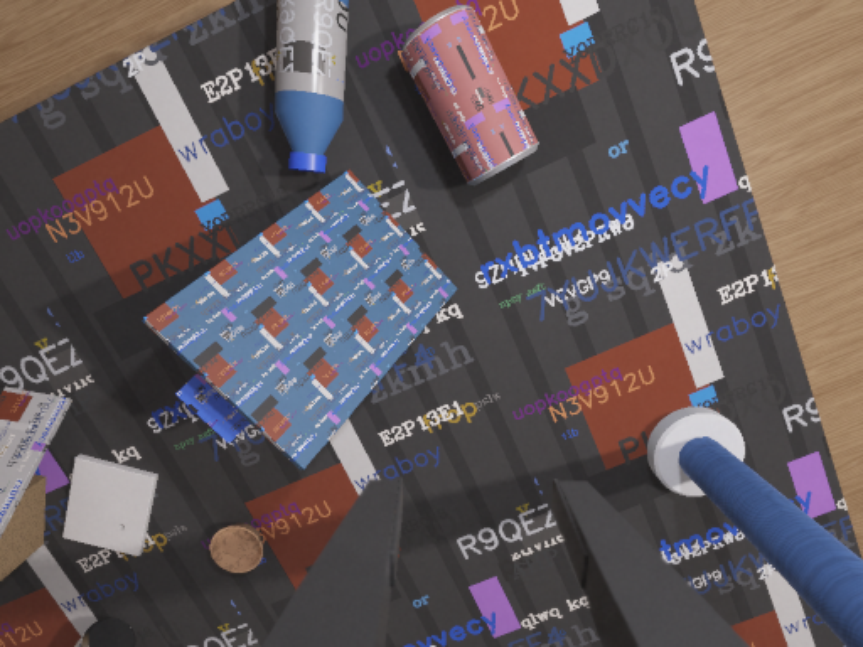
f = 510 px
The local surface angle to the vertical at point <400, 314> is 46°.
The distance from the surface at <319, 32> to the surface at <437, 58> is 93 mm.
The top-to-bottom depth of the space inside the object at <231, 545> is 12 mm.
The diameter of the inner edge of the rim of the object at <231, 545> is 51 mm.
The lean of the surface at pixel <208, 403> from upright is 90°.
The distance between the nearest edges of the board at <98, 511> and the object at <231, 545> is 72 mm.
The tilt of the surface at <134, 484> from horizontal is 0°.
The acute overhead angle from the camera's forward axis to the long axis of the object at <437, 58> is 28°.
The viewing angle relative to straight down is 13°.
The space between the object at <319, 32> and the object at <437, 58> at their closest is 46 mm.
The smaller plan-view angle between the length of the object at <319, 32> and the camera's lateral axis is 85°.
